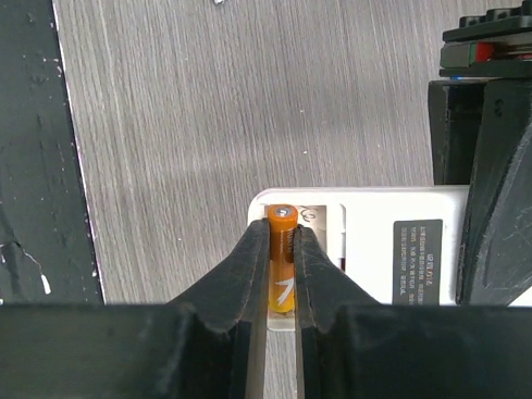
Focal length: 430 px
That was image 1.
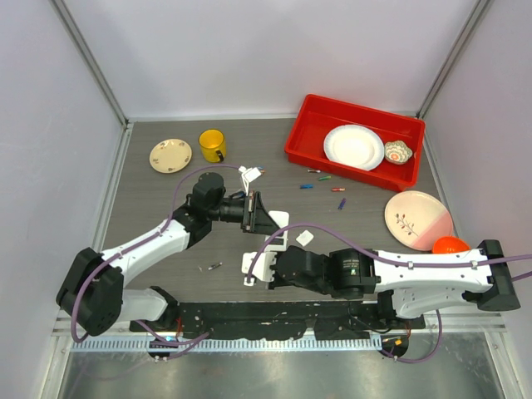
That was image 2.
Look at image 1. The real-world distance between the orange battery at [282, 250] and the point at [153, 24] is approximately 0.234 metres.
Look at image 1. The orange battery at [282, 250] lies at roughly 0.135 metres from the camera.
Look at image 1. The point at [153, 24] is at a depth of 0.301 metres.
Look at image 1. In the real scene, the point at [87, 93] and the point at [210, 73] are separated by 0.087 metres, point to point.
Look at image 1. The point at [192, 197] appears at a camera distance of 0.322 metres.
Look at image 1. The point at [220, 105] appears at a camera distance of 0.325 metres.
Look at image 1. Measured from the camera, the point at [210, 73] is 0.320 metres away.
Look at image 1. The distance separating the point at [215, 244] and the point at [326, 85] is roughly 0.163 metres.
